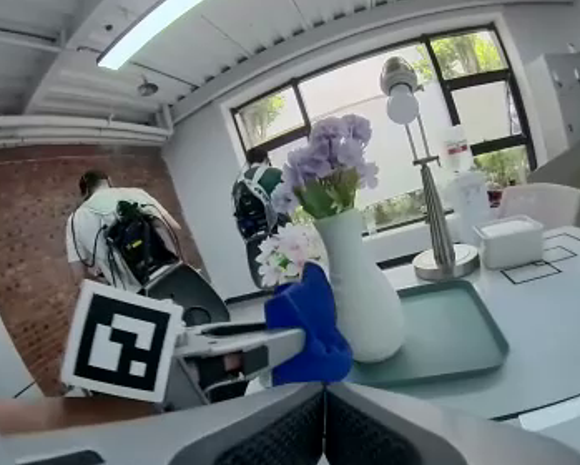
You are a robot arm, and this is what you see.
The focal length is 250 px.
Question: How far is it from the surface at x=389, y=166 over to the surface at x=246, y=148?
Answer: ~1.90 meters

Question: Distance of the surface at x=261, y=133 from the lens?
Answer: ~3.36 meters

Question: camera to the surface at x=123, y=379 distance pls
Answer: ~0.13 meters

Question: is the surface at x=211, y=230 closer than 7 meters to the camera
True or false?
Answer: true

Question: The surface at x=389, y=166: how much farther than the surface at x=527, y=289?
Answer: ~2.60 meters

Question: What's the depth to the surface at x=246, y=148?
Answer: ~3.44 meters

Question: distance camera the surface at x=484, y=166
Answer: ~2.48 meters

